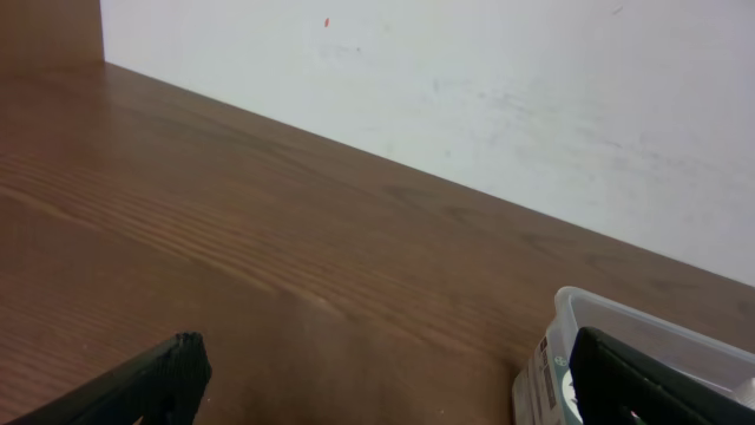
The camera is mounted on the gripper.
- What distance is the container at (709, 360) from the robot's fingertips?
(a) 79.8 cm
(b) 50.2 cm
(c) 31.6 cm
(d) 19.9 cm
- c
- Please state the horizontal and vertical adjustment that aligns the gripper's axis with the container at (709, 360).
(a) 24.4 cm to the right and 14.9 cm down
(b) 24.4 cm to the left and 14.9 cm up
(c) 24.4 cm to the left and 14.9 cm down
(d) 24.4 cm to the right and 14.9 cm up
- a
